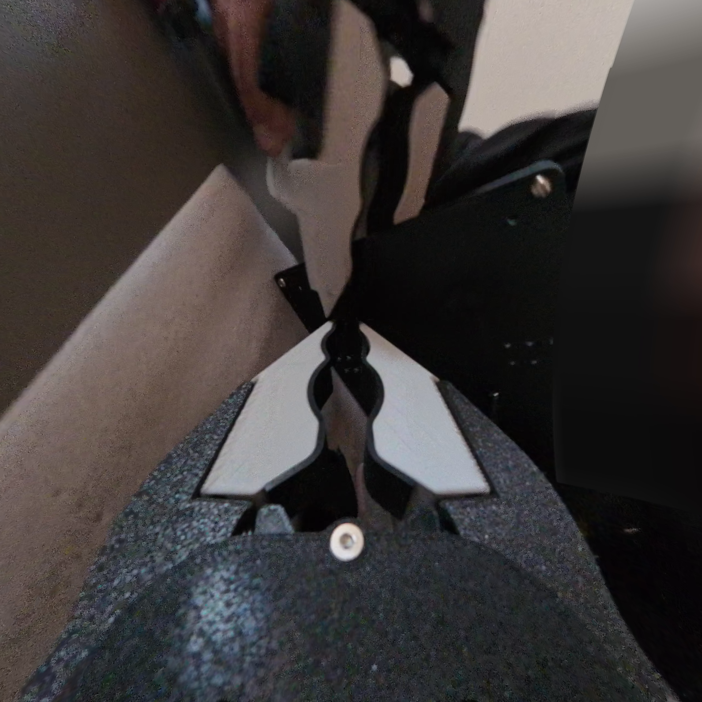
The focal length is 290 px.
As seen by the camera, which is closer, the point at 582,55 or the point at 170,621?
the point at 170,621

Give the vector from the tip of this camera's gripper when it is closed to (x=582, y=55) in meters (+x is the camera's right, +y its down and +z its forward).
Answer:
(0.781, -0.983, 0.841)

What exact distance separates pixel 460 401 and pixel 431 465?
0.084 ft

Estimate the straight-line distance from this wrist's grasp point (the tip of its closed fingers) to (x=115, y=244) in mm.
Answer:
98

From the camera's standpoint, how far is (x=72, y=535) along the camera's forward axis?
0.250ft

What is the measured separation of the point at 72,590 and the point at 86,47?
0.166m

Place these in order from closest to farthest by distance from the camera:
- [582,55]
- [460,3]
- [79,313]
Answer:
[79,313], [460,3], [582,55]

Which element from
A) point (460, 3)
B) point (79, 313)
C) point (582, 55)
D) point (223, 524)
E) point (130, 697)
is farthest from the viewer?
point (582, 55)

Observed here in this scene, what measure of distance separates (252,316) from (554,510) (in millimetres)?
132

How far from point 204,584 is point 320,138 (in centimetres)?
11.8

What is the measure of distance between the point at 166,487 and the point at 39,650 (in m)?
0.051

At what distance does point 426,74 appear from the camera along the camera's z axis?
0.398ft

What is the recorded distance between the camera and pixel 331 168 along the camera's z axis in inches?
4.08

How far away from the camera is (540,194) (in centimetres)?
8.8

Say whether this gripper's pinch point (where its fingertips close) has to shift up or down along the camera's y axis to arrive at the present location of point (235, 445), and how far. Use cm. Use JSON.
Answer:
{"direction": "down", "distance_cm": 3.8}

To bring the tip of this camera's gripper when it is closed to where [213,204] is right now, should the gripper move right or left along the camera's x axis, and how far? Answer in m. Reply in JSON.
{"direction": "left", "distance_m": 0.063}

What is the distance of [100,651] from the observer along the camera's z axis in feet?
0.131

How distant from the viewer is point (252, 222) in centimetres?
15.6

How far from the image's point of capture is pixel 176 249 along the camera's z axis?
0.115 m

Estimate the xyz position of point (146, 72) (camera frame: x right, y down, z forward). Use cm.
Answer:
(-8.2, -11.1, 11.8)

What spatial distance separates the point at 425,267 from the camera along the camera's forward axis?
118 mm

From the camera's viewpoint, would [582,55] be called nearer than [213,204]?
No

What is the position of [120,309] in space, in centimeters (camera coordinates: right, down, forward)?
(-7.4, -1.4, 9.5)

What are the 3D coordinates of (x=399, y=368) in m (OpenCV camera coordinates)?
(0.016, 0.006, 0.101)

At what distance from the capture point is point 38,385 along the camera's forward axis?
76 millimetres

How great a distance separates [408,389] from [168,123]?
0.477ft

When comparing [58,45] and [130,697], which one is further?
[58,45]
